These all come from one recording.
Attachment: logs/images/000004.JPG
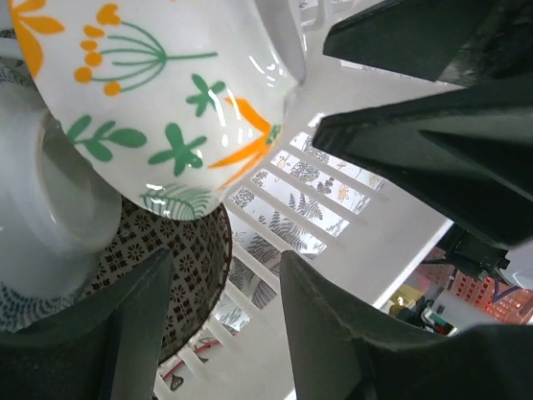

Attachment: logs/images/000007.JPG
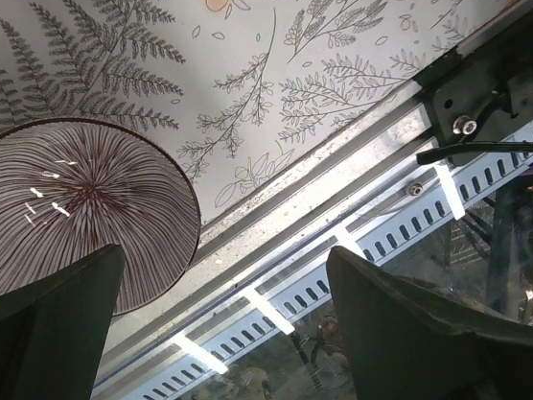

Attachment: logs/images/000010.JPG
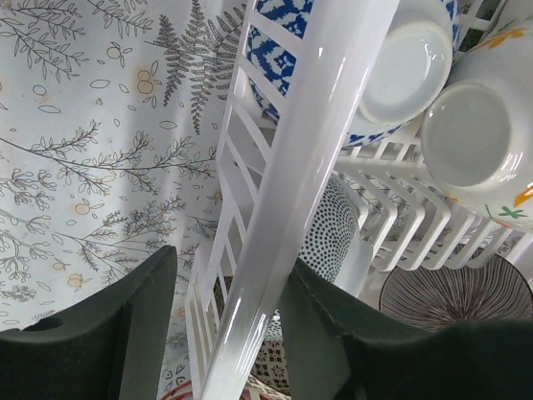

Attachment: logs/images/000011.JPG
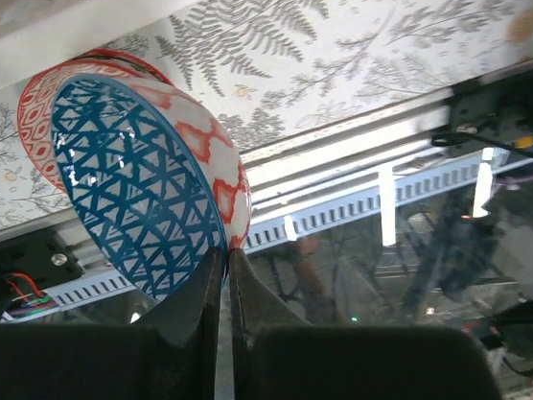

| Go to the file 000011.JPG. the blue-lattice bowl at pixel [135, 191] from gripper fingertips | 7.5 cm |
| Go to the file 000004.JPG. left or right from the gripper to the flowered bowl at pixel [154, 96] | left |
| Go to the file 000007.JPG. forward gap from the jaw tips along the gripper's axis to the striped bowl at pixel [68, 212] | 5.7 cm |
